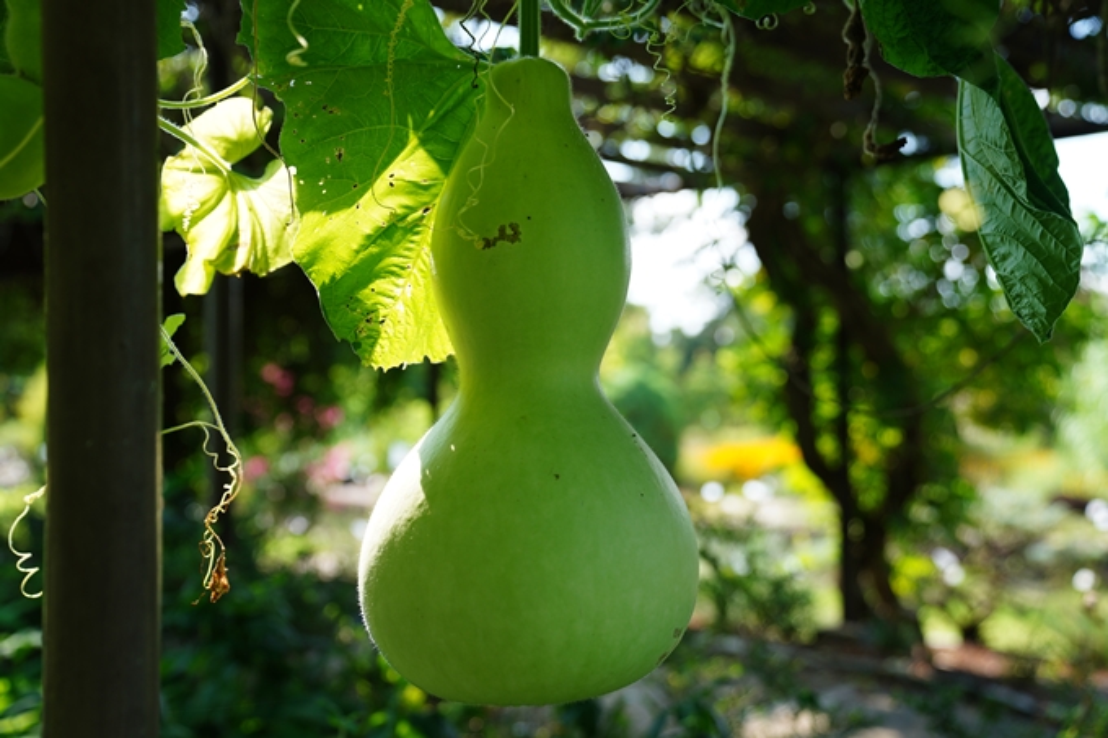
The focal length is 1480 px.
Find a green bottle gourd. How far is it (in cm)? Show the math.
Pixel: (530, 440)
Edge pixels: (520, 704), (530, 59)
Span in pixels = sqrt((530 - 520)**2 + (704 - 59)**2) = 645 px
True span ~ 27.2 cm
Distance from the camera = focal length * true span / span in pixels = 1480 * 27.2 / 645 = 62.4 cm
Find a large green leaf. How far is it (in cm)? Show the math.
Pixel: (1020, 197)
Edge pixels: (998, 57), (1050, 334)
Span in pixels = sqrt((1050 - 998)**2 + (334 - 57)**2) = 282 px
True span ~ 12.3 cm
Distance from the camera = focal length * true span / span in pixels = 1480 * 12.3 / 282 = 64.6 cm
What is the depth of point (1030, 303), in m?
0.651
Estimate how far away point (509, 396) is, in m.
0.657
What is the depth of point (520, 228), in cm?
64.3
